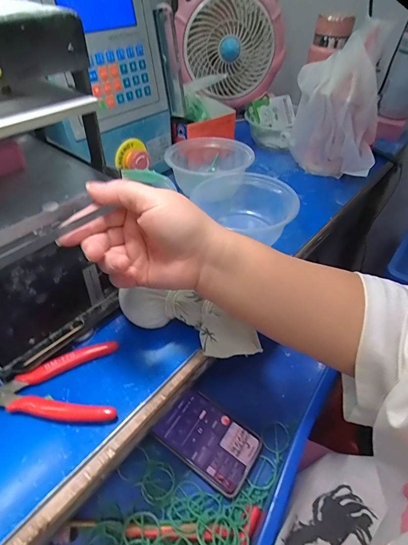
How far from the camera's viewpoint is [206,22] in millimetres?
659

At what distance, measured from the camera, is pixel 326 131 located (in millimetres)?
536

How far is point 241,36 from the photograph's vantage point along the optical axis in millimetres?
668

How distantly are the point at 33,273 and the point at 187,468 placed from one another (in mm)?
281

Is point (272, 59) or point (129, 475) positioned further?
point (272, 59)

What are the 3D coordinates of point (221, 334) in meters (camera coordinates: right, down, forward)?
(0.017, 0.061, 0.333)

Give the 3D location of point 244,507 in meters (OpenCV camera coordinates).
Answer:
(0.044, 0.259, 0.372)

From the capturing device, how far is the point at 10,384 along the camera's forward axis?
30.3 cm

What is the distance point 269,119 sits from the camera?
0.66 meters

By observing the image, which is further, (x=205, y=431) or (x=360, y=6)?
(x=360, y=6)

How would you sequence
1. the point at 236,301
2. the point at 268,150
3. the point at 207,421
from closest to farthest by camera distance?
the point at 236,301
the point at 207,421
the point at 268,150

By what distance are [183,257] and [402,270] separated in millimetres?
828

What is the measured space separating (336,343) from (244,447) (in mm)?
204

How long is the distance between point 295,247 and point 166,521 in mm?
351

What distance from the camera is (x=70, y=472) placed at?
0.847 feet

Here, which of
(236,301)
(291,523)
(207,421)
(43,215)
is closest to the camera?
(43,215)

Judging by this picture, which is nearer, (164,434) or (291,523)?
(291,523)

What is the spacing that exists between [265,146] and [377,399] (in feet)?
1.67

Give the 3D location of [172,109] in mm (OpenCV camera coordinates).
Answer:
(-51, -261, 541)

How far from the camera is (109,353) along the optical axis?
33.2 cm

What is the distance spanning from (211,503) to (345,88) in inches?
22.13

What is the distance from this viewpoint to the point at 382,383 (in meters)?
0.29

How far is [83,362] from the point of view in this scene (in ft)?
1.06
